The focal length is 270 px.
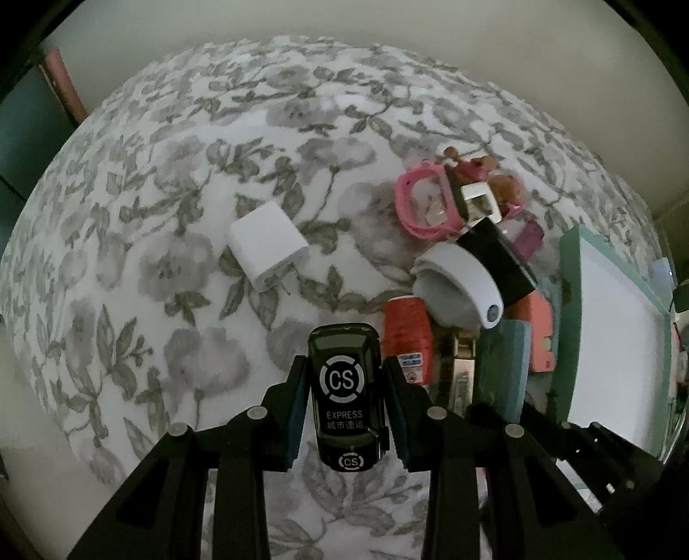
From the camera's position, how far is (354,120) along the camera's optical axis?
216mm

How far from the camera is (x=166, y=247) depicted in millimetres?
171

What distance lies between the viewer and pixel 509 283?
0.443 feet

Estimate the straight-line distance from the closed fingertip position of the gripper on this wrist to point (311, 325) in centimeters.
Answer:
3.9

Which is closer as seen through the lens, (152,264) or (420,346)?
(420,346)

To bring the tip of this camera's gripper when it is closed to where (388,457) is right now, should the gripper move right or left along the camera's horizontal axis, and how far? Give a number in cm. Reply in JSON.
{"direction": "right", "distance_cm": 2.7}

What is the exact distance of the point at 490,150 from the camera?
0.215 meters

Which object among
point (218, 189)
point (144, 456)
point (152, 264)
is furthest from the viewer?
point (218, 189)

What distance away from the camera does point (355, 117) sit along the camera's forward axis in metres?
0.218

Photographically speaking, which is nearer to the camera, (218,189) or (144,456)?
(144,456)

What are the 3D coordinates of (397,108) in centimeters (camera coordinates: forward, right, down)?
(22.6, 5.7, -19.9)

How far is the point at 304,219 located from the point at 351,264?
47 millimetres

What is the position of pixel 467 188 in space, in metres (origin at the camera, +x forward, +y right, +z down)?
(0.163, 0.088, -0.076)

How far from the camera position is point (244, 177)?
191 mm

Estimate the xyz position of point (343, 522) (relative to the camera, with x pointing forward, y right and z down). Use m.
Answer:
(0.123, 0.000, 0.144)

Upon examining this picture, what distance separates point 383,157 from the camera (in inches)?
7.99

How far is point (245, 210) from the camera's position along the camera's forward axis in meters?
0.182

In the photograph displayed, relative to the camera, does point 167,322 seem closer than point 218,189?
Yes

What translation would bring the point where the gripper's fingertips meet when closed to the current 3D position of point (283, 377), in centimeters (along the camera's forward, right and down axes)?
(2.0, -3.6, 1.4)

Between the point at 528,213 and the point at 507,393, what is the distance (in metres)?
0.173

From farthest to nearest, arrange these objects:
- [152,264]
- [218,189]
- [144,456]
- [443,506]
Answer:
[218,189] → [152,264] → [144,456] → [443,506]

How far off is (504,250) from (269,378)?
6.08 inches

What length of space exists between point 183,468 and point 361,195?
194 millimetres

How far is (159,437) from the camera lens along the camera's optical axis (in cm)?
13.1

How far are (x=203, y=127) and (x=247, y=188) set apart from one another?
0.121 meters

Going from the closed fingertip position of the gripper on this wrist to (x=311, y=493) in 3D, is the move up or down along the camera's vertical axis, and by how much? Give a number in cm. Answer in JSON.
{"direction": "down", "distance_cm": 8.6}

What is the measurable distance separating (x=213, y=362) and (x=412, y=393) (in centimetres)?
12.3
